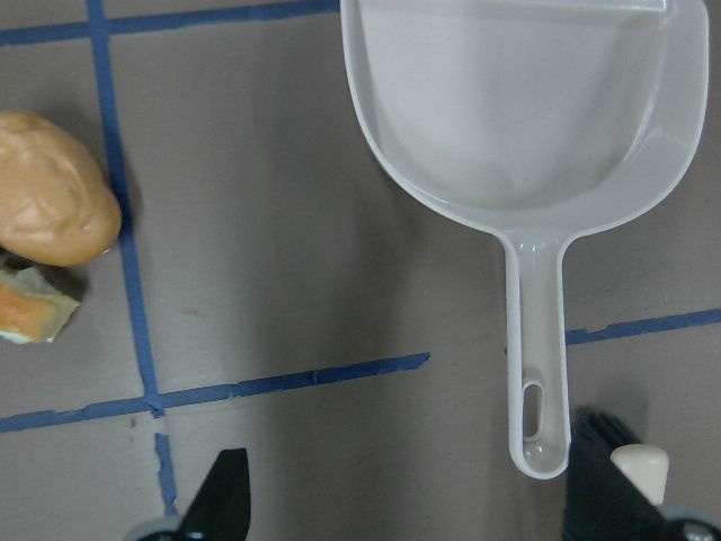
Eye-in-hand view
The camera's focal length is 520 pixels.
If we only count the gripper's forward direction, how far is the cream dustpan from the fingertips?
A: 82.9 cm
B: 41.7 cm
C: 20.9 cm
C
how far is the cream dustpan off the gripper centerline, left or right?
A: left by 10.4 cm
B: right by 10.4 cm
B
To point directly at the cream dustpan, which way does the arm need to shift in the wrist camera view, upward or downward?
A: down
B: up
B
